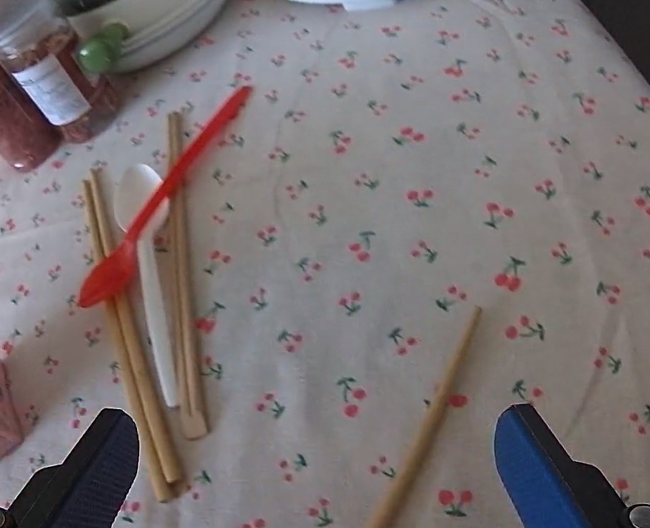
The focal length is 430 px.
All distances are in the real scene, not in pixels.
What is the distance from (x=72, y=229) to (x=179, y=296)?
119 mm

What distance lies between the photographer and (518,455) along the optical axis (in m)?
0.100

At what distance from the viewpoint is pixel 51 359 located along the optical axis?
28.0 centimetres

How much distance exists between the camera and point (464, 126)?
290mm

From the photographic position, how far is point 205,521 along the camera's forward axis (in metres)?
0.209

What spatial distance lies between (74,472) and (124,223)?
240 mm

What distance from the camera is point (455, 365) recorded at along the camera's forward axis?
0.719ft

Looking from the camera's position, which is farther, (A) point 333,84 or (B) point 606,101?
(A) point 333,84

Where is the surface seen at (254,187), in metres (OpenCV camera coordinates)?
(-0.042, -0.046, 0.306)

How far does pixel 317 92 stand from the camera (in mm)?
335

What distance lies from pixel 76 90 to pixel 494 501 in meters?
0.373

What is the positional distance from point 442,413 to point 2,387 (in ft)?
0.839

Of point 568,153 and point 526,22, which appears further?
point 526,22

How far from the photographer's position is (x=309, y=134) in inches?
12.50

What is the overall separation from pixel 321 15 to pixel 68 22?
0.649 ft

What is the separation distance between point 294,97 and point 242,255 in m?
0.124

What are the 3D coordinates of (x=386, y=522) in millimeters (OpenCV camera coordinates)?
(25, 104, 191)

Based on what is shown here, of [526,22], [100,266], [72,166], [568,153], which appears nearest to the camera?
[568,153]

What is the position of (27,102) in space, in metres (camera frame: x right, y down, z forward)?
(-0.233, -0.127, 0.348)

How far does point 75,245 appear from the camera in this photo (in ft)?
1.059

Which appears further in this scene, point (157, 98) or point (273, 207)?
point (157, 98)

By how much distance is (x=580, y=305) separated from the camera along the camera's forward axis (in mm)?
217

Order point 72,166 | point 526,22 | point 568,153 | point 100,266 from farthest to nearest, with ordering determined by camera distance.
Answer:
point 72,166 → point 526,22 → point 100,266 → point 568,153
